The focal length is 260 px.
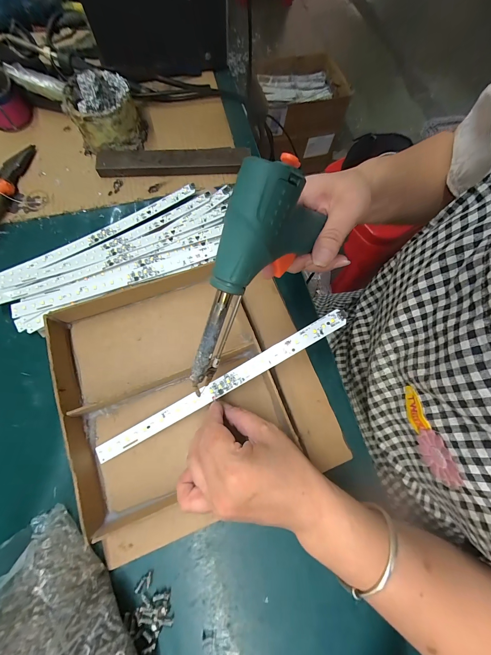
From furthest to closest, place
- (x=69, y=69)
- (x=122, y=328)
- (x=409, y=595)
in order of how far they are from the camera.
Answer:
1. (x=69, y=69)
2. (x=122, y=328)
3. (x=409, y=595)

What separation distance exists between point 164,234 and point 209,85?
10.95 inches

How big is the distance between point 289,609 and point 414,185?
17.05 inches

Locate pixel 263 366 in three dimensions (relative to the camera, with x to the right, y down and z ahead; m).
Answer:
(0.018, 0.040, 0.264)

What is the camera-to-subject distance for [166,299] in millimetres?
320

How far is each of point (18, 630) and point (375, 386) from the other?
363 mm

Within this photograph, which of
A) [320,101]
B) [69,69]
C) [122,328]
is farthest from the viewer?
[320,101]

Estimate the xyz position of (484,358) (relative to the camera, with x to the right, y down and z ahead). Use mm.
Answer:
(139, 18, 153)

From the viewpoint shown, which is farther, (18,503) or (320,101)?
(320,101)

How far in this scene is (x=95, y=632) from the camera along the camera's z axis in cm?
21.1

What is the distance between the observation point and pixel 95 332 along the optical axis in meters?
0.306

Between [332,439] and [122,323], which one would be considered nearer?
[332,439]

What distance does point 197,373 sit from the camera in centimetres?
22.0

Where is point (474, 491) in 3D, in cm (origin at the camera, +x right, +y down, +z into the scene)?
(14.9, 10.7, 17.1)

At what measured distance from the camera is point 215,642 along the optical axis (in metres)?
0.234

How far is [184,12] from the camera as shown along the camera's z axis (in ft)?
1.236

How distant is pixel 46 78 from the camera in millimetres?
355

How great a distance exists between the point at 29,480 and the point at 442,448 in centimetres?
37.8

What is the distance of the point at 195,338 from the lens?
0.306 metres

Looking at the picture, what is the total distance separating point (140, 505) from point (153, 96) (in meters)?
0.540

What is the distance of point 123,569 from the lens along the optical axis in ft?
0.812

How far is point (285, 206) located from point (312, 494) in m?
0.210

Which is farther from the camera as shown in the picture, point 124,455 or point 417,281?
point 124,455
